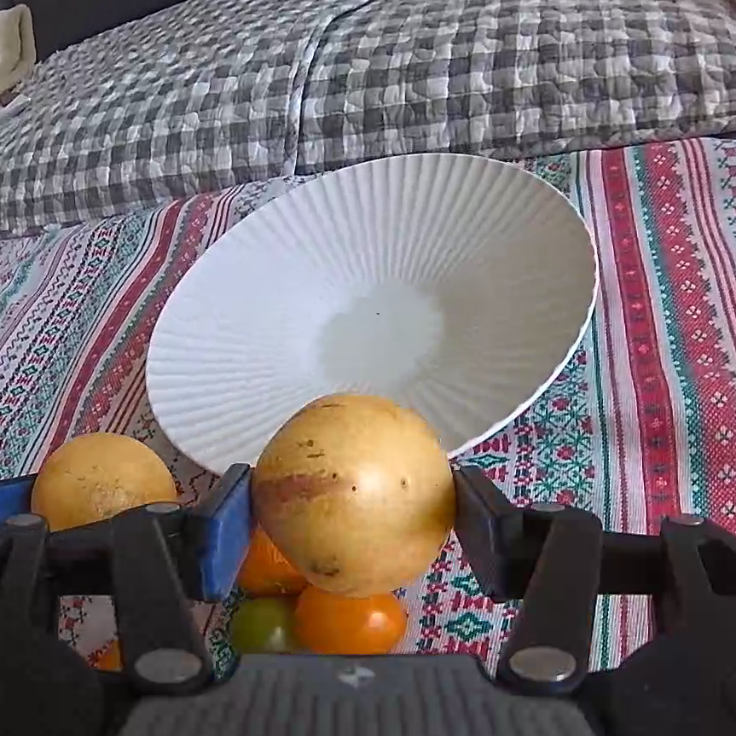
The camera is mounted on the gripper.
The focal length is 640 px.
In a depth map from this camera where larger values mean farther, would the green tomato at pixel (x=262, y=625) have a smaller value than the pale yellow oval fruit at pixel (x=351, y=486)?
no
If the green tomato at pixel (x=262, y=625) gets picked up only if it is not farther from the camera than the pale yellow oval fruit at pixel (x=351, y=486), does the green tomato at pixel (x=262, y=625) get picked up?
no
